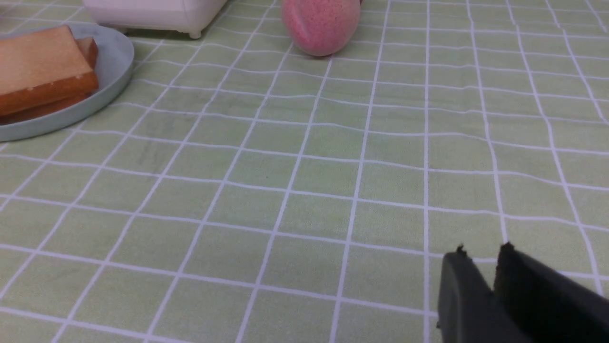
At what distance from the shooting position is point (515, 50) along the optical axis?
0.435 metres

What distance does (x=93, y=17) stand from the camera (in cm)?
46.5

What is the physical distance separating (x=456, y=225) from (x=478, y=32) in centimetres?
28.0

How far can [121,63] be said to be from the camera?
429 mm

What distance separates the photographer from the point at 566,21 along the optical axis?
481 mm

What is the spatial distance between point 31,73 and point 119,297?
236 millimetres

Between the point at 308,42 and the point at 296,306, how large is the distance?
274 millimetres

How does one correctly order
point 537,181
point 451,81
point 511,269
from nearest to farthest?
point 511,269, point 537,181, point 451,81

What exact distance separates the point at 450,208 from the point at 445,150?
0.061 meters

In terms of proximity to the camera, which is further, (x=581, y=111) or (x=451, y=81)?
(x=451, y=81)

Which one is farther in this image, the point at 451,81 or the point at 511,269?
the point at 451,81

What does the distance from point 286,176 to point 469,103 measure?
0.178 metres

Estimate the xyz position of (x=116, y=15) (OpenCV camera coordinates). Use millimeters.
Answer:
(-207, -173, 456)

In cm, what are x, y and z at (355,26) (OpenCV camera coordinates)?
(4.2, -15.4, 43.5)

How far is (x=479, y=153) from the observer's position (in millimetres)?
329

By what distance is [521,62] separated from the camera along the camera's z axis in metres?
0.420

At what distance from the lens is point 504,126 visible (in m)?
0.351

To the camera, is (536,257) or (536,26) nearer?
(536,257)

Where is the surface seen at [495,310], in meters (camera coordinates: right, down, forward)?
(0.035, 0.025, 0.084)

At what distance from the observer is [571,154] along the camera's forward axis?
0.325 metres

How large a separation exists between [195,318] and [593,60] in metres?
0.426

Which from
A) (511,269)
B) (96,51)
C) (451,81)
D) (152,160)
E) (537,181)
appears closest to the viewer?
(511,269)

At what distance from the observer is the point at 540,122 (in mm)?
354
